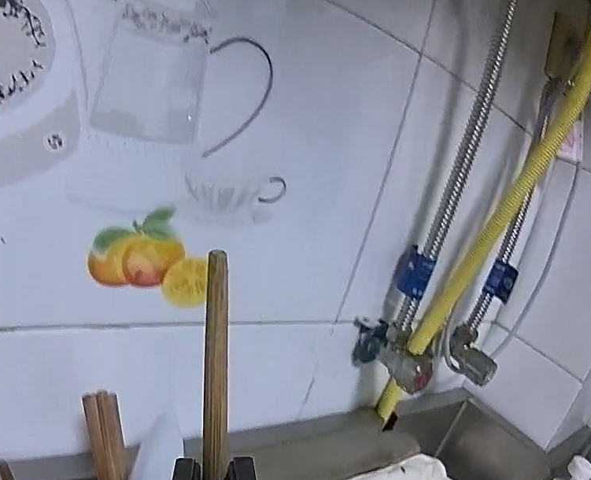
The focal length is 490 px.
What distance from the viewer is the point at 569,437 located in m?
0.62

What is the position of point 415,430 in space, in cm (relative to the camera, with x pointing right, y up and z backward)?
(16.1, -23.6, -57.7)

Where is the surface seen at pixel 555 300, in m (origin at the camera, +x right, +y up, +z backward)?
(0.346, -0.061, -0.575)

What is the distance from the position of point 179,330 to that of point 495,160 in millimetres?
382

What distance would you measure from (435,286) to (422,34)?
26.1 cm

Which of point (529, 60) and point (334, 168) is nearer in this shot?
point (334, 168)

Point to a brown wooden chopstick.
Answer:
[214, 396]

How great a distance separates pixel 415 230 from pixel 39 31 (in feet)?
1.17

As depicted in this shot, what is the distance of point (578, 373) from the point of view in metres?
0.54

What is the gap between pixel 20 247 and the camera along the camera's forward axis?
246mm

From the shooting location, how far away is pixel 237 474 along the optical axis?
0.10m

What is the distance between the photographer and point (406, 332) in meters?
0.44

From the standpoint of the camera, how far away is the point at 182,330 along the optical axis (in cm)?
33.6

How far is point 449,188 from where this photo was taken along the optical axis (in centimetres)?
40.4

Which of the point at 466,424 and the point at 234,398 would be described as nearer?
the point at 234,398

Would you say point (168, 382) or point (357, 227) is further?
point (357, 227)

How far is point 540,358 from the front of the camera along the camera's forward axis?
0.58 meters

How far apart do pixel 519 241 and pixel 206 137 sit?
0.47m
